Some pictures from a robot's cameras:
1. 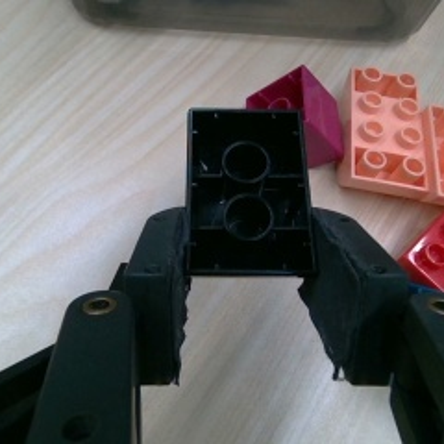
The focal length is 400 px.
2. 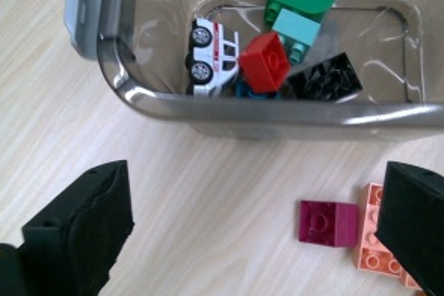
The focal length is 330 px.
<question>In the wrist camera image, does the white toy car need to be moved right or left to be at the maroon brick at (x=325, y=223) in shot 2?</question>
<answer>right</answer>
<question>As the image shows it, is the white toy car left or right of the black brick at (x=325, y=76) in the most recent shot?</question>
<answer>left</answer>
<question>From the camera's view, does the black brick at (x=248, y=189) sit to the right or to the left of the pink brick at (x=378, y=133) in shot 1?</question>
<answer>left</answer>
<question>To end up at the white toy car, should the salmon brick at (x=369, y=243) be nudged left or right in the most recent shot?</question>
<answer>left</answer>
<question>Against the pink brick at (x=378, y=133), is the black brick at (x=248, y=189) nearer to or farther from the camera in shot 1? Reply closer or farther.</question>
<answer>closer</answer>
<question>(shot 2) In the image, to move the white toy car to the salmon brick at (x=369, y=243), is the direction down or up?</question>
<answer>down</answer>
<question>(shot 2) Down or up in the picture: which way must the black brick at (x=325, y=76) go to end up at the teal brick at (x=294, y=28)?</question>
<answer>up</answer>
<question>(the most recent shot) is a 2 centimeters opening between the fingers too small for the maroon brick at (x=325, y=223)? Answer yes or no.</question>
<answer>Yes.</answer>
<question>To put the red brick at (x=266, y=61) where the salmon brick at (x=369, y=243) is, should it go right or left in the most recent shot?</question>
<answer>right</answer>
